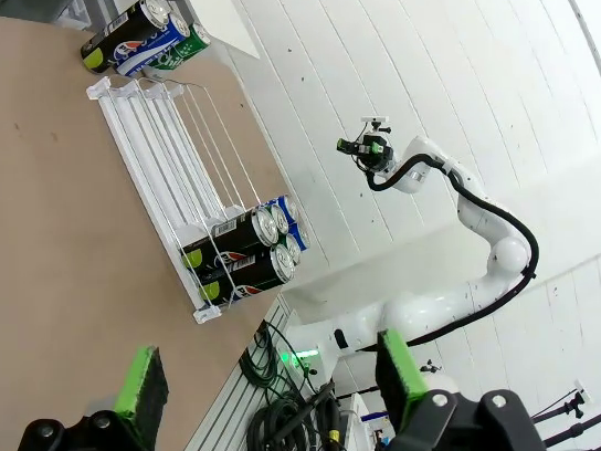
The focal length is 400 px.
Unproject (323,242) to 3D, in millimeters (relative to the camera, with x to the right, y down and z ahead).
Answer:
(128, 96, 2253)

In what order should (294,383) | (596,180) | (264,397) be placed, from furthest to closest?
(596,180) > (294,383) > (264,397)

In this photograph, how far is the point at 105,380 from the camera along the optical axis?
14.23 inches

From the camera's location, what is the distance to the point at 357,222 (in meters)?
2.17

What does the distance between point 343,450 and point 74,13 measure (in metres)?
2.28

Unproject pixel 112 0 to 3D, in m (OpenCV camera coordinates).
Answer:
(-1.191, -1.446, 2.084)

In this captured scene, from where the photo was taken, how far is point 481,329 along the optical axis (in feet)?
7.73

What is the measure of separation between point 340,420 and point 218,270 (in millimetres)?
910

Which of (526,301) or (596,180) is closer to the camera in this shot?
(596,180)

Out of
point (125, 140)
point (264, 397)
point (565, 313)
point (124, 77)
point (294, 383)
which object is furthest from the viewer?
point (565, 313)

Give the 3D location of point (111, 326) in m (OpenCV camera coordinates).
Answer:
(-0.208, 0.112, 0.399)

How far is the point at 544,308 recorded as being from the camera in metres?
2.23

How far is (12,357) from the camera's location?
0.893ft

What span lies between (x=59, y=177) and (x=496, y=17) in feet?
6.84

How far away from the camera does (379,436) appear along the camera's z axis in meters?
1.27

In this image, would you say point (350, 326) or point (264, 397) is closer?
point (264, 397)

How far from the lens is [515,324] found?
2.30 metres

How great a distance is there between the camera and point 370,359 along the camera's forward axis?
235.4 cm

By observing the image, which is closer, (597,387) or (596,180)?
(596,180)

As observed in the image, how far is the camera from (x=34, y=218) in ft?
1.15

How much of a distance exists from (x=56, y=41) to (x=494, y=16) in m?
2.00

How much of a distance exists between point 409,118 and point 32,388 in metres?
1.98

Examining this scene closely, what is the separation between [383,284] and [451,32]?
1.43 meters
